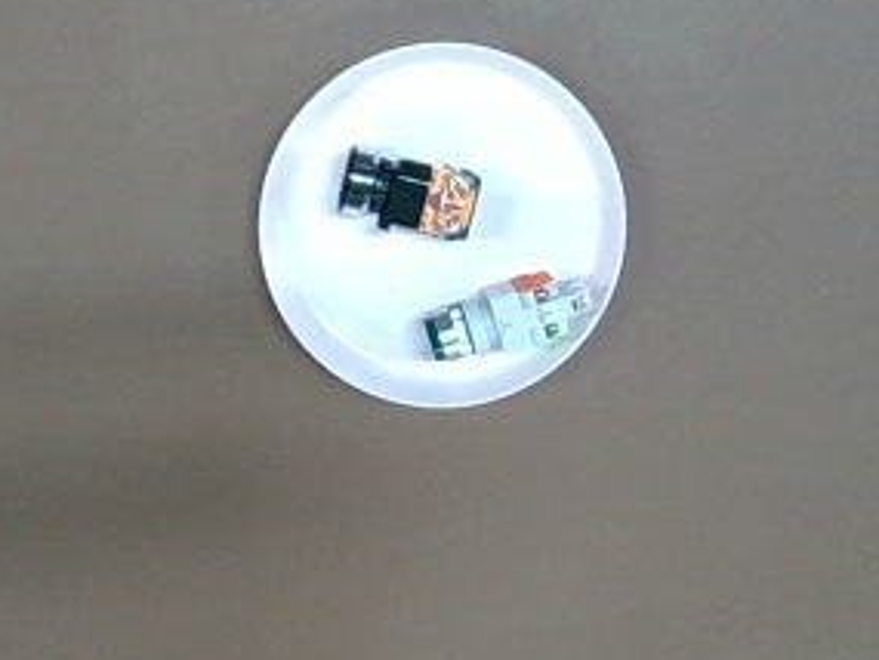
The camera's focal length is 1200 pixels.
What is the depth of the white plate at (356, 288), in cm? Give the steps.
True span ≈ 18.5 cm
Edges: (260, 225), (624, 225)
Apparent span = 624 − 260 = 364 px
Depth = focal length × true span / apparent span = 1200 × 18.5 / 364 = 61.0 cm
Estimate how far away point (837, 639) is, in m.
0.647
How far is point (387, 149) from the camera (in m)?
0.606
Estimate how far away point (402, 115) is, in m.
0.603
